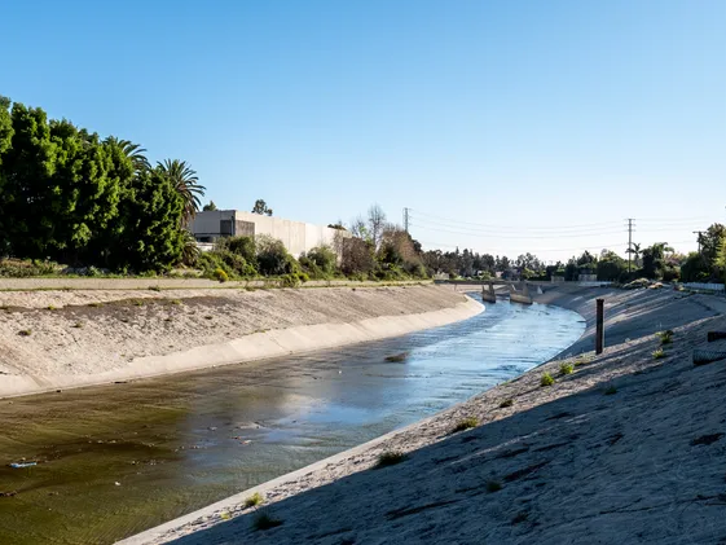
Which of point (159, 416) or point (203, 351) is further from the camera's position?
point (203, 351)

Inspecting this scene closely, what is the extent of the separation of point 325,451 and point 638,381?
9.96 m

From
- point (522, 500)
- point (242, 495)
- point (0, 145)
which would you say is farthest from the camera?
point (0, 145)

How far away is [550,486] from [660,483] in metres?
2.11

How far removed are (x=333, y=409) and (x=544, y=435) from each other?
14.3 metres

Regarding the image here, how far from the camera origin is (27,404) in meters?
28.4

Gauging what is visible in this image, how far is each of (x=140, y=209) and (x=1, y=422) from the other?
125ft

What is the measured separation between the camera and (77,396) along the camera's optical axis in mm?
30624

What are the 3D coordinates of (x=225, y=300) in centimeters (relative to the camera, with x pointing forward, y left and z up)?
(5738, 1132, -235)

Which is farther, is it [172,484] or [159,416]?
[159,416]

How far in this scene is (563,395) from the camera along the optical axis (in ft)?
73.1

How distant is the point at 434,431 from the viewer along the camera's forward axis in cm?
2087

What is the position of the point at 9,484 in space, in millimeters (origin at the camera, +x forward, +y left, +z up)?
(17734, 9095, -5464)

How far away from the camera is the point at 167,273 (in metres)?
61.2

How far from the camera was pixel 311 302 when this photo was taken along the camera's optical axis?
6912 cm

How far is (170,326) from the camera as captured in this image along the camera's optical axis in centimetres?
4506

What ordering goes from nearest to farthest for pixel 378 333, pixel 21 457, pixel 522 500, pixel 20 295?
pixel 522 500, pixel 21 457, pixel 20 295, pixel 378 333

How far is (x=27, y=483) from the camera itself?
58.6 feet

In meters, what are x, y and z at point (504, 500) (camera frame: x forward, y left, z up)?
(11.47, -2.29, -3.71)

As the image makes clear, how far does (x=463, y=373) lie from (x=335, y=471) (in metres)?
24.9

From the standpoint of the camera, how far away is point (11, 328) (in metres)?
35.4

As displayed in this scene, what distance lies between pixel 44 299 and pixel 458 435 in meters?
31.2

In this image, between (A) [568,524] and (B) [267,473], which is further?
(B) [267,473]
